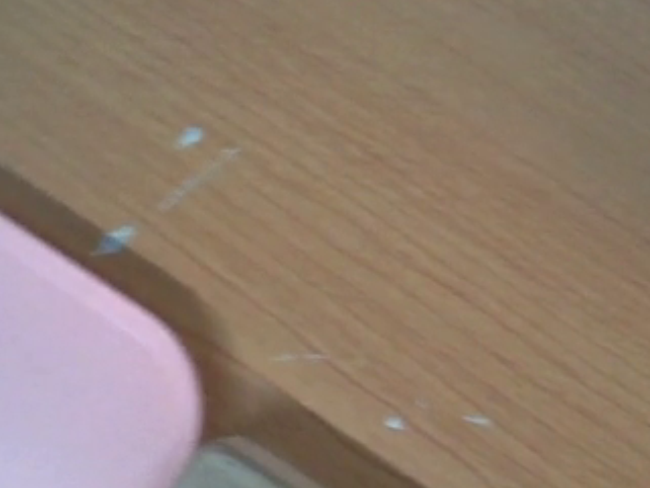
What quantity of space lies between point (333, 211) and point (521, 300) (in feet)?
0.205

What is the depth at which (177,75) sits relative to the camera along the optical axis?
25.8 cm

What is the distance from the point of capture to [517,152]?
0.238 meters

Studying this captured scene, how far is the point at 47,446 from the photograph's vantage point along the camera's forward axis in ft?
0.792

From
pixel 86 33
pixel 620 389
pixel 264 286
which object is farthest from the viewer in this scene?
pixel 86 33

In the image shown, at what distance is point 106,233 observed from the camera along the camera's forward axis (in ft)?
0.829

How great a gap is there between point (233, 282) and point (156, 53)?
76mm

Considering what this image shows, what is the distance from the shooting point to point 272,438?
235mm

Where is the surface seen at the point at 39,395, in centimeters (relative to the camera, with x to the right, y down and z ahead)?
(-8.3, 4.5, 24.4)

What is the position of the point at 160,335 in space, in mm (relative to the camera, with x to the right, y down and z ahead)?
(-46, 26, 233)

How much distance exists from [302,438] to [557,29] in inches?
5.76

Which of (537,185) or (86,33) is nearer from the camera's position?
(537,185)

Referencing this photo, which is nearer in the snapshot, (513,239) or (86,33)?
(513,239)

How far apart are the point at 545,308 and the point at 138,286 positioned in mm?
122

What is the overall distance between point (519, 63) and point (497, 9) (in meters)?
0.019

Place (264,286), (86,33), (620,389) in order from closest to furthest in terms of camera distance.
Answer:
(620,389) → (264,286) → (86,33)

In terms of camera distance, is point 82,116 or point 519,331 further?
point 82,116

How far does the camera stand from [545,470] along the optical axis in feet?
0.725

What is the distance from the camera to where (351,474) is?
229 mm

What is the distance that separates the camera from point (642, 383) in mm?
221

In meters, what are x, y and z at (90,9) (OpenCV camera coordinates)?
(-0.072, -0.072, 0.266)

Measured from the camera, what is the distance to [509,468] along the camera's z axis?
0.223 meters

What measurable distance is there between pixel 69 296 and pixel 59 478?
0.053m
